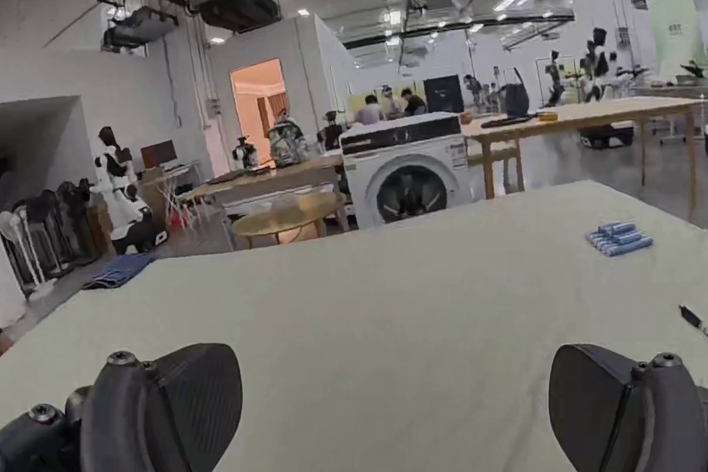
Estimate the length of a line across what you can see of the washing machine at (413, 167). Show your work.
True span ~ 59.0 cm
Opposite edges: (346, 178), (466, 159)
Apparent span = sqrt((466 - 346)**2 + (178 - 159)**2) = 121 px
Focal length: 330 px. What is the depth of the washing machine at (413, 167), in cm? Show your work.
Distance from the camera = focal length * true span / apparent span = 330 * 59.0 / 121 = 160.9 cm
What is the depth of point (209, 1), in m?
4.328
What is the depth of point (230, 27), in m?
5.342
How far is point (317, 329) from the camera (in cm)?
61.4
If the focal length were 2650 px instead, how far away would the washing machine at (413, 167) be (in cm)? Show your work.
Distance from the camera = focal length * true span / apparent span = 2650 * 59.0 / 121 = 1292.1 cm
